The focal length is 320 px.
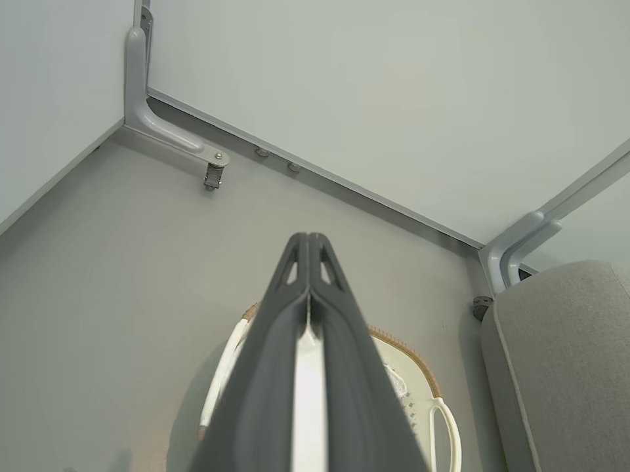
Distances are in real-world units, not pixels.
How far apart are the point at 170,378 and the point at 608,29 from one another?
87.4cm

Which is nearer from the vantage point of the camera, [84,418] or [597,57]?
[84,418]

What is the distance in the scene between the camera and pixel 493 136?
66.4cm

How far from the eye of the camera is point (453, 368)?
26.98 inches

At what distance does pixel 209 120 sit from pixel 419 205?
540mm

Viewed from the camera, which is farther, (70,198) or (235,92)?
(235,92)

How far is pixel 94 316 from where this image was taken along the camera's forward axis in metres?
0.443

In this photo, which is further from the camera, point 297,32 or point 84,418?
point 297,32

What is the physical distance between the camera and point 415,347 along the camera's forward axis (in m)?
0.674

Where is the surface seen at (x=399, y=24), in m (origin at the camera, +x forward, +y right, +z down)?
(0.537, 0.145, -0.361)

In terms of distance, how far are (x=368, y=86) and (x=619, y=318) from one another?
55.7 cm

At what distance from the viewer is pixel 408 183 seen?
771mm

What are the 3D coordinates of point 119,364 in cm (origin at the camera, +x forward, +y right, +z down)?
(42.6, -26.7, 17.6)

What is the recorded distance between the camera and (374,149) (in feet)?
2.346

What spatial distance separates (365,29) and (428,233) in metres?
0.582

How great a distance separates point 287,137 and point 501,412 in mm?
682

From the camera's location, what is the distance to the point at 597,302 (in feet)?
1.690

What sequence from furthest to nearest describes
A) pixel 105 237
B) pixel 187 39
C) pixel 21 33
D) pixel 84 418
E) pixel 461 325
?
pixel 461 325
pixel 187 39
pixel 105 237
pixel 84 418
pixel 21 33

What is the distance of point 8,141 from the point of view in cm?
33.3

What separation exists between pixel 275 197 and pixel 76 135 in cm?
40.2

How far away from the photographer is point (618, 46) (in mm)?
527

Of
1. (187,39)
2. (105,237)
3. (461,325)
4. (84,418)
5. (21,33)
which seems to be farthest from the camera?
(461,325)

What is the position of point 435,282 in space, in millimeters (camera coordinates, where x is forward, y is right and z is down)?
(825, 302, 117)
